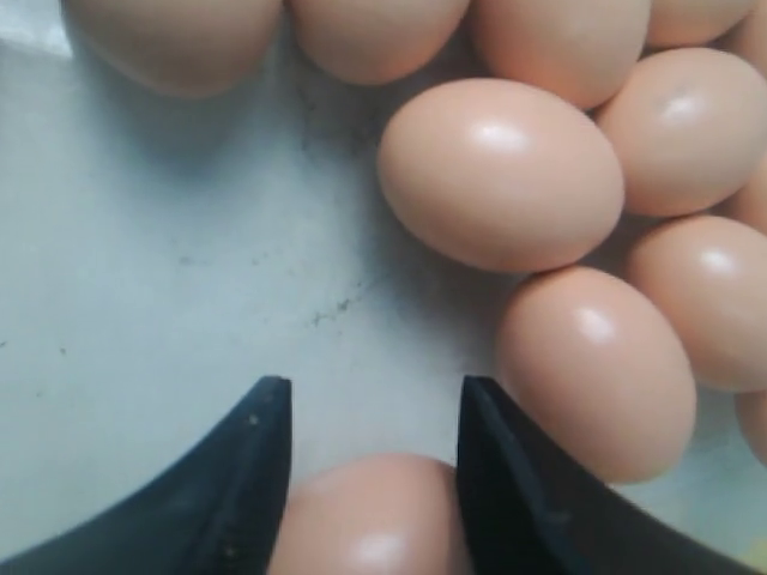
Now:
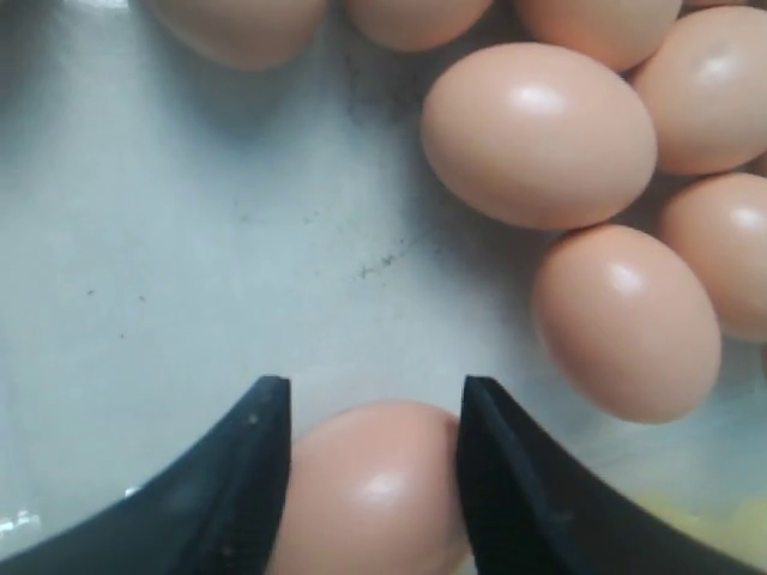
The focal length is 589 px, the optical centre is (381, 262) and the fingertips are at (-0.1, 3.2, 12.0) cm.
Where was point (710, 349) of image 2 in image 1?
[686, 399]
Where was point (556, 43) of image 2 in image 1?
[519, 80]
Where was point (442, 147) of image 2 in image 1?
[401, 185]
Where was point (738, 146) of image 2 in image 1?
[706, 189]
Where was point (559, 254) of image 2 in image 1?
[525, 298]
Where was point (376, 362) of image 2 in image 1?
[332, 417]
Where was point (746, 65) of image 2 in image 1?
[711, 106]
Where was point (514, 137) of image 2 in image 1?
[477, 174]
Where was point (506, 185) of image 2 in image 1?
[468, 225]
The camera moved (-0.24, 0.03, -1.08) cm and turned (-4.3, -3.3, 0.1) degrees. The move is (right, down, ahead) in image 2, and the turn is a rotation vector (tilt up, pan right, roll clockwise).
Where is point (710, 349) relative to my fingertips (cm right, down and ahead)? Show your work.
Match in image 1: (686, 399)
Lens distortion: small
Without the rotation = (686, 399) rotated by (4.3, 3.3, -0.1) degrees = (726, 356)
Disparity in x = 726 − 710 = 16 px
Pixels from centre = 726 − 381 = 345 px
Depth = (focal length × move right − pixels from centre × move ahead) / disparity = (589 × (-0.24) − 345 × (-1.08)) / 16 = (-141.36 − (-372.6)) / 16 = 231.24 / 16 = 14.5 cm
Right of the camera = (x − centre x) × depth / focal length = (710 − 381) × 14.5 / 589 = 8.1 cm
Down from the camera = (y − centre y) × depth / focal length = (349 − 262) × 14.5 / 589 = 2.1 cm
From the fingertips = (right, down, depth) − fingertips = (8.1, 2.1, 14.5) − (-0.1, 3.2, 12.0) = (8.2, -1.1, 2.5) cm
Would closing now pinch that exact spot? no
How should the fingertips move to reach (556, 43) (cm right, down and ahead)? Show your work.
Match in image 1: (519, 80)
Lens distortion: small
Without the rotation = (519, 80) rotated by (4.3, 3.3, -0.1) degrees = (559, 27)
Disparity in y = 27 − 43 = -16 px
Pixels from centre = 27 − 262 = -235 px
Depth = (focal length × move down − pixels from centre × move ahead) / disparity = (589 × 0.03 − (-235) × (-1.08)) / (-16) = (17.67 − 253.8) / (-16) = -236.13 / (-16) = 14.8 cm
Right of the camera = (x − centre x) × depth / focal length = (556 − 381) × 14.8 / 589 = 4.4 cm
Down from the camera = (y − centre y) × depth / focal length = (43 − 262) × 14.8 / 589 = -5.5 cm
From the fingertips = (right, down, depth) − fingertips = (4.4, -5.5, 14.8) − (-0.1, 3.2, 12.0) = (4.5, -8.7, 2.8) cm
Would closing now pinch that exact spot? no
